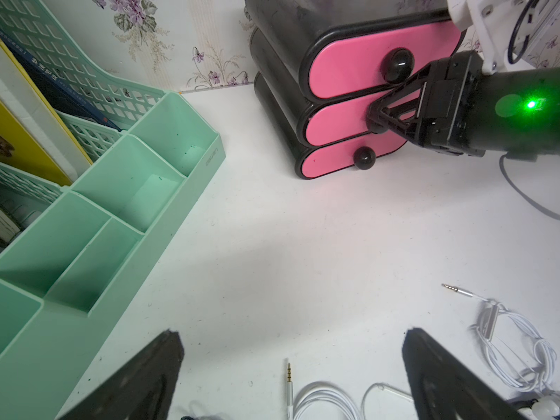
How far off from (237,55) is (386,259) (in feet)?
1.455

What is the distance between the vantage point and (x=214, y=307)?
0.861 feet

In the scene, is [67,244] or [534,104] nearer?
[534,104]

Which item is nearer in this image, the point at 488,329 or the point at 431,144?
the point at 431,144

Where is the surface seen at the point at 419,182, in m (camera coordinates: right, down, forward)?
(0.210, -0.039, 0.342)

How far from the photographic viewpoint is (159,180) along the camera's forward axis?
0.317 metres

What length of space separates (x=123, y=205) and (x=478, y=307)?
0.427 metres

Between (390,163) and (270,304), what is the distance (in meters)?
0.268

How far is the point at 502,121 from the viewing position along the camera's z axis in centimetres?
16.2

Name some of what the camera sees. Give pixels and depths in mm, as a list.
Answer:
- jack plug (289, 381): 225 mm

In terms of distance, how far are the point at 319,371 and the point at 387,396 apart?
66mm

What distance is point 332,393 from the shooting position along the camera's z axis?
0.720 ft

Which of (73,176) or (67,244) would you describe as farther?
(73,176)

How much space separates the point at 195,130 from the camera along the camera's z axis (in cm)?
35.0

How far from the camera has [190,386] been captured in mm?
227

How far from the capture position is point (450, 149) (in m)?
0.192

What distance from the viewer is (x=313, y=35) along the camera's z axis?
0.668 feet

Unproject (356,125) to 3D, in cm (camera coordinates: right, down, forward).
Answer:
(9.4, -9.7, 28.2)
